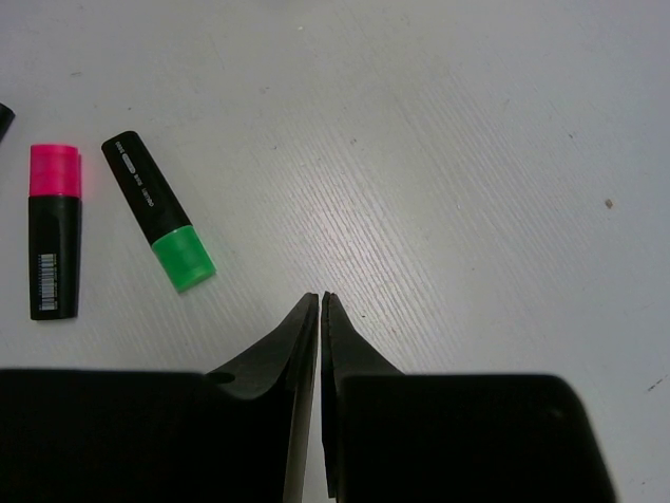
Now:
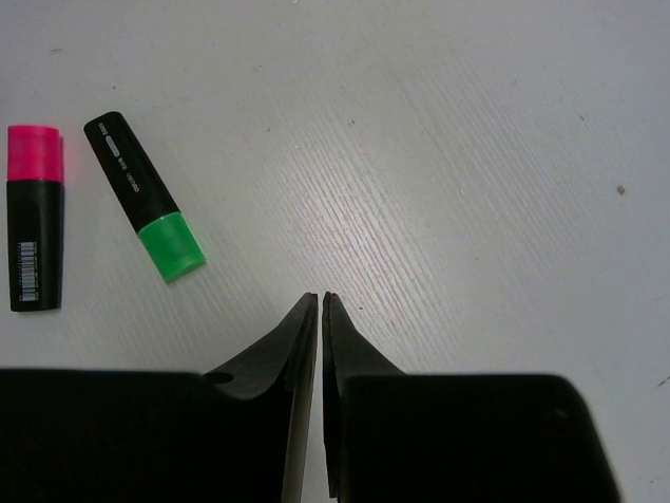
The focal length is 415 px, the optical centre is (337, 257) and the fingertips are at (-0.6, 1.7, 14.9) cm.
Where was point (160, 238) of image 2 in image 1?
[173, 250]
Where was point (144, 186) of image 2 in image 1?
[158, 201]
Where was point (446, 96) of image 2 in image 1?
[443, 116]
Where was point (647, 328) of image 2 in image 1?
[637, 333]
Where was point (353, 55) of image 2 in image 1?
[355, 77]
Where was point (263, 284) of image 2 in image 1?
[270, 294]
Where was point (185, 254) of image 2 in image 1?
[196, 265]
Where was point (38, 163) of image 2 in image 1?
[58, 179]
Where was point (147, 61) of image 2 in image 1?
[161, 84]
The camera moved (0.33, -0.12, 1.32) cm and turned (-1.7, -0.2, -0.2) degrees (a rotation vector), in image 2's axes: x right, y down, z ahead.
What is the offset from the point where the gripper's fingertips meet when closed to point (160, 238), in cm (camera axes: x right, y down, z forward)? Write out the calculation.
In image 1: (173, 250)
Lens distortion: small
Without the rotation = (173, 250) rotated by (1.7, 0.2, 0.2) degrees = (175, 237)
Disparity in x = 175 - 160 = 15 px
Pixels from centre = 175 - 337 = -162 px
Depth = (focal length · move right - pixels from centre · move ahead) / disparity = (415 · 0.33 - (-162) · 1.32) / 15 = (136.95 - (-213.84)) / 15 = 350.79 / 15 = 23.4 cm
Right of the camera = (x - centre x) · depth / focal length = (160 - 337) · 23.4 / 415 = -10.0 cm
Down from the camera = (y - centre y) · depth / focal length = (238 - 257) · 23.4 / 415 = -1.1 cm
From the fingertips = (right, down, depth) - fingertips = (-10.0, -1.1, 23.4) - (-0.6, 1.7, 14.9) = (-9.4, -2.8, 8.5) cm
Would closing now pinch that exact spot? no
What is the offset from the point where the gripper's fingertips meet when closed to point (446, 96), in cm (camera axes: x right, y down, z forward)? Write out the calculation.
In image 1: (443, 116)
Lens distortion: small
Without the rotation = (443, 116) rotated by (1.7, 0.2, 0.2) degrees = (446, 102)
Disparity in y = 102 - 96 = 6 px, too small to triangulate
Depth by eye ≈ 27.2 cm
Right of the camera = (x - centre x) · depth / focal length = (446 - 337) · 27.2 / 415 = 7.1 cm
Down from the camera = (y - centre y) · depth / focal length = (96 - 257) · 27.2 / 415 = -10.6 cm
From the fingertips = (right, down, depth) - fingertips = (7.1, -10.6, 27.2) - (-0.6, 1.7, 14.9) = (7.7, -12.3, 12.3) cm
Would closing now pinch that exact spot? no
